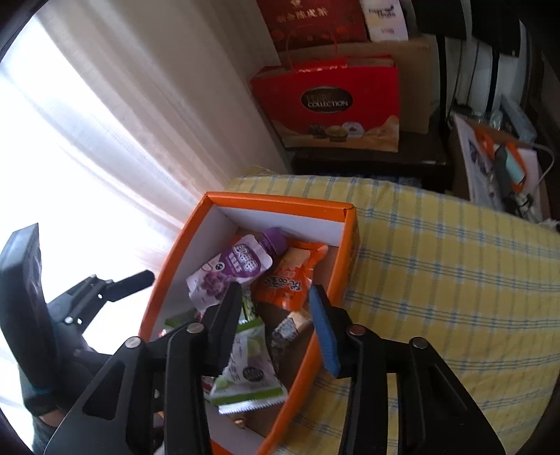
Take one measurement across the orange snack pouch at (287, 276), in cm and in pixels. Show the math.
True span ≈ 7.3 cm
Edges: (275, 305), (303, 241)
Span in the image = √((303 - 275)² + (305 - 241)²) = 70 px
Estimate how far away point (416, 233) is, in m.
0.20
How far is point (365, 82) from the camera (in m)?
0.32
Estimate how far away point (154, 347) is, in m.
0.07
